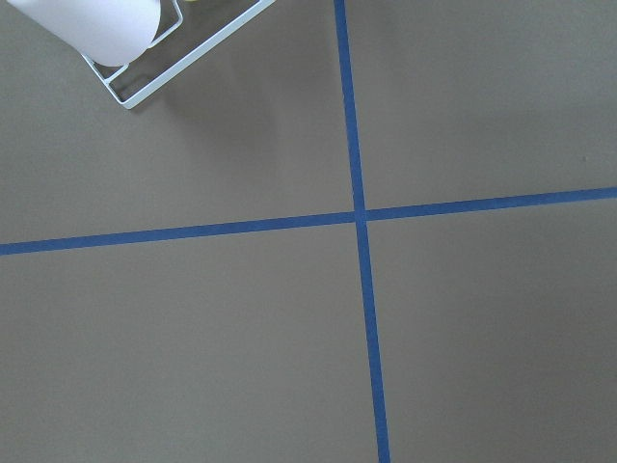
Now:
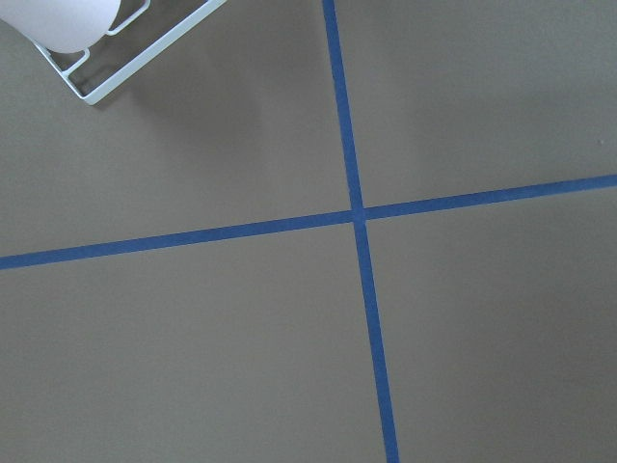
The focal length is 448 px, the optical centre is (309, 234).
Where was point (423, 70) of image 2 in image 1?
[425, 88]
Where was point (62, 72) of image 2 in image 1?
[104, 80]
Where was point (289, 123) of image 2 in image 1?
[302, 132]
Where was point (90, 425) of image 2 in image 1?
[117, 390]
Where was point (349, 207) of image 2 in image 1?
[352, 209]
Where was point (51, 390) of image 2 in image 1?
[85, 358]
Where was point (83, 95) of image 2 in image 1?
[121, 100]
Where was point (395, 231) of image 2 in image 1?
[393, 232]
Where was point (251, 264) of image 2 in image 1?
[263, 256]
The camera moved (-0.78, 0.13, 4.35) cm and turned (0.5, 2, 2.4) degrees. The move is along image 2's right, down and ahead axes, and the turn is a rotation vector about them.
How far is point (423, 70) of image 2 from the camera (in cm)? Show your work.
Match in image 1: (425, 88)
Lens distortion: small
Corrected for the turn = (425, 88) rotated by (-0.5, -2, -2.4) degrees = (402, 89)
Parallax in x = 402 − 423 = -21 px
Pixels from centre = 402 − 309 = 93 px
Depth = (focal length × move right − pixels from centre × move ahead) ÷ parallax = (448 × (-0.78) − 93 × 4.35) ÷ (-21) = (-349.44 − 404.55) ÷ (-21) = -753.99 ÷ (-21) = 35.9 cm
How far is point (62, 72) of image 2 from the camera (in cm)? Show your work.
Match in image 1: (104, 80)
Lens distortion: small
Corrected for the turn = (104, 80) rotated by (-0.5, -2, -2.4) degrees = (79, 91)
Parallax in y = 91 − 72 = 19 px
Pixels from centre = 91 − 234 = -143 px
Depth = (focal length × move down − pixels from centre × move ahead) ÷ parallax = (448 × 0.13 − (-143) × 4.35) ÷ 19 = (58.24 − (-622.05)) ÷ 19 = 680.29 ÷ 19 = 35.8 cm
